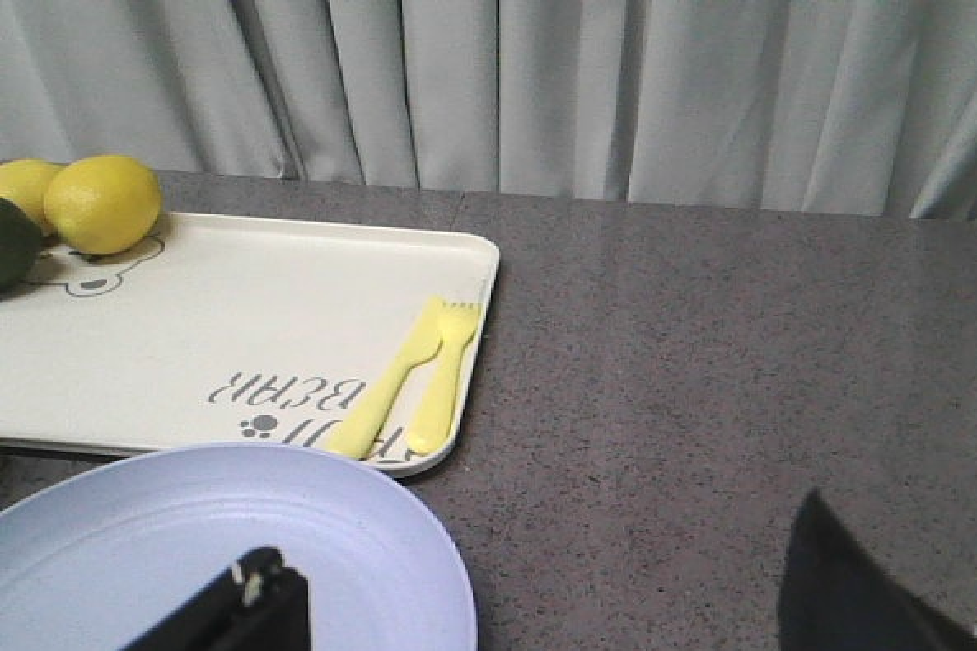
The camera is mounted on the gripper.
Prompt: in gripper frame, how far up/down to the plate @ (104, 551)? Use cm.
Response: down 12.7 centimeters

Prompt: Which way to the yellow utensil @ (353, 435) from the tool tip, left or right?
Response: left

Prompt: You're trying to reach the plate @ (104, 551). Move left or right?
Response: left

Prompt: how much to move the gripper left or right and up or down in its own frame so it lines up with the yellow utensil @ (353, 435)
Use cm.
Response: left 9.4 centimeters, then down 10.8 centimeters

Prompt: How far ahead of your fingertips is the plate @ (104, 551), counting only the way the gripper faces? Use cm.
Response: 21.1 centimeters

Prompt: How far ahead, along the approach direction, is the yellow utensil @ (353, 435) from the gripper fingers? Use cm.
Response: 28.9 centimeters

